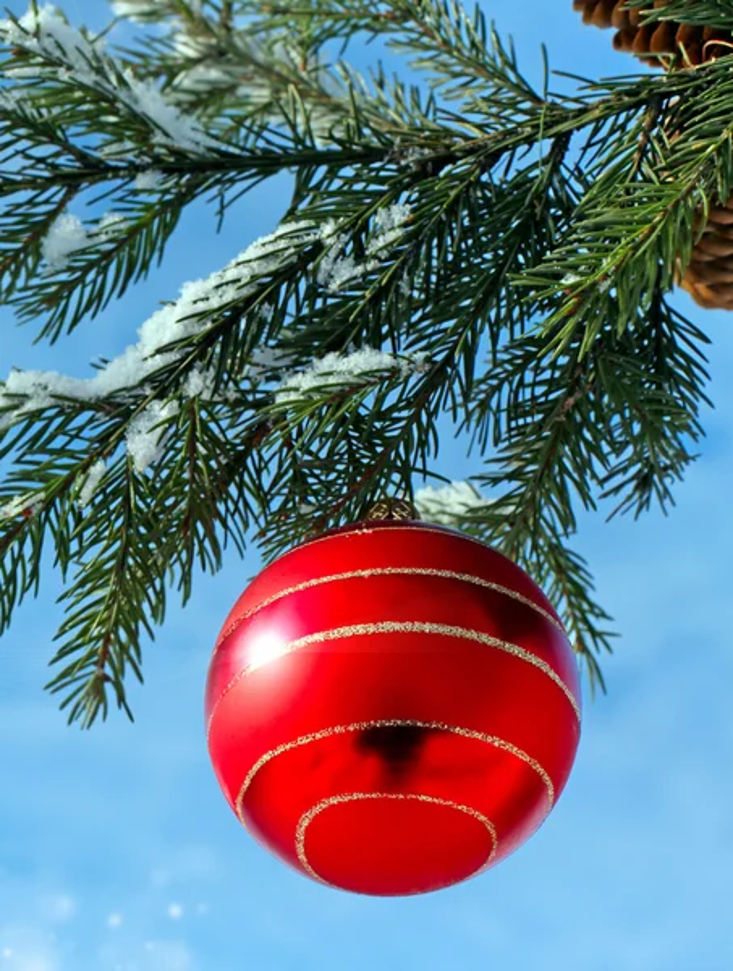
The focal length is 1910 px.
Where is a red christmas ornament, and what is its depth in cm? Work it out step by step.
Position in the image: (394, 706)
Edges: (219, 774), (565, 641)
Size in the image = √((565 - 219)² + (774 - 641)²) = 371 px
Physical size ≈ 7.9 cm
Depth = focal length · physical size / size in the image = 1910 · 7.9 / 371 = 40.7 cm
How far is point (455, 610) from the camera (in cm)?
40.5
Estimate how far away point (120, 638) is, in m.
0.483
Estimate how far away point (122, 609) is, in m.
0.466
